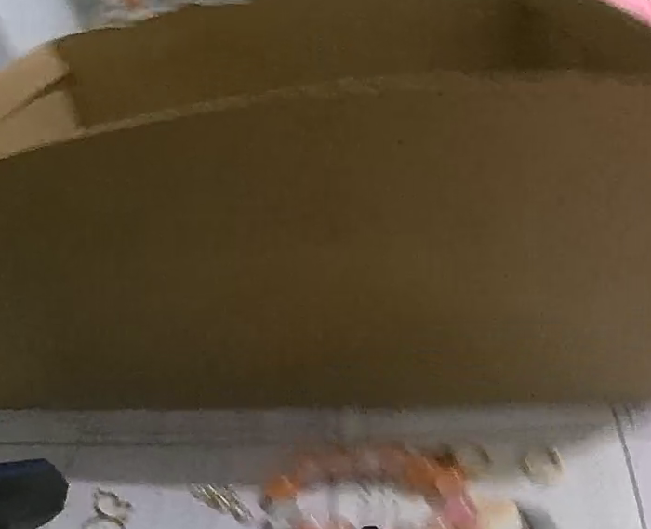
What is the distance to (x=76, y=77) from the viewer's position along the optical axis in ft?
1.079

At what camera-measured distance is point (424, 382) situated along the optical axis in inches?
7.50

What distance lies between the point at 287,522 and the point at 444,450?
5.8 centimetres

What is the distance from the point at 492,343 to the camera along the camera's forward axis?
0.177 metres

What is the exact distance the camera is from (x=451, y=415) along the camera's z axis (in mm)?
195

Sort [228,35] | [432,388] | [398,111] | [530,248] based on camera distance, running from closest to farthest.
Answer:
[398,111] < [530,248] < [432,388] < [228,35]

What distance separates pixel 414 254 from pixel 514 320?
3.9 cm

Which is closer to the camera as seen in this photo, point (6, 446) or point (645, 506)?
point (645, 506)

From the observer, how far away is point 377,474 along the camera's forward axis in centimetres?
18.0

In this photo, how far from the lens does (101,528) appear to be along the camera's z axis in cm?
17.2

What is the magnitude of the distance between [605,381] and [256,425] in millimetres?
128

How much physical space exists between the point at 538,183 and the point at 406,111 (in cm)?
3.9

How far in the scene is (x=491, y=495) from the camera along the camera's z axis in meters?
0.168

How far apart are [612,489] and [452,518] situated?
2.25 inches

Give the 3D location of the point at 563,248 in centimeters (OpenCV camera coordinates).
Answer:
(6.7, -0.7, 15.2)

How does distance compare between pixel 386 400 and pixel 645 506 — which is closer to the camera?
pixel 645 506

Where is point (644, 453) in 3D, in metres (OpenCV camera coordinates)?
(0.114, 0.056, 0.170)

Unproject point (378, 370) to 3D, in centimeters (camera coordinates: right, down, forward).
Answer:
(1.8, 3.5, 19.0)

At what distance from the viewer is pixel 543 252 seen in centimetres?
15.3

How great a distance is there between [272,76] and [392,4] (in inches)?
3.27

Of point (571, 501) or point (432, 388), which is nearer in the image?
point (571, 501)

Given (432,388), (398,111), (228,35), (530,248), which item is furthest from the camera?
(228,35)

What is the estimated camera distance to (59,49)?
32.0cm
